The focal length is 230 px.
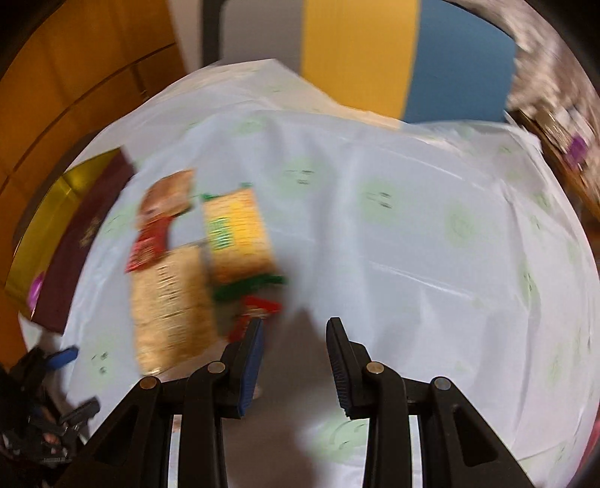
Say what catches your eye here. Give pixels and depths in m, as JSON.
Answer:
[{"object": "noodle pack", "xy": [169, 304], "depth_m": 0.155}]

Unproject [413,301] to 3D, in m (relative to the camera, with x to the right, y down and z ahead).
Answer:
(0.097, 0.032, 0.170)

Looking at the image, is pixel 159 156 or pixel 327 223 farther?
pixel 159 156

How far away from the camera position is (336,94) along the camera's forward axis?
0.640 metres

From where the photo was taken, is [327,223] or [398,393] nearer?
[398,393]

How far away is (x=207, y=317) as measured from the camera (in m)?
0.152

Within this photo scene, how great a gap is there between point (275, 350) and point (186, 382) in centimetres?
9.9

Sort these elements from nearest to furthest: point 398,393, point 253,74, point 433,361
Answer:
point 398,393
point 433,361
point 253,74

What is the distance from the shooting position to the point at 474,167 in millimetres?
245

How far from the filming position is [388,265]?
186mm

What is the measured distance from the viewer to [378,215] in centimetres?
21.0

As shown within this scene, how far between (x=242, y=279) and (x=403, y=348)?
133 millimetres

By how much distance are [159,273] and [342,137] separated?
26.2 centimetres

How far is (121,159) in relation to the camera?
9.31 inches

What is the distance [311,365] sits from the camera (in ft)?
0.496

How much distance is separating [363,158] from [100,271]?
0.338 meters

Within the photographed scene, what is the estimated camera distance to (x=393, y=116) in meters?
0.624

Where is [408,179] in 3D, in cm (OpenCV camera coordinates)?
(13.2, -9.5, 23.2)
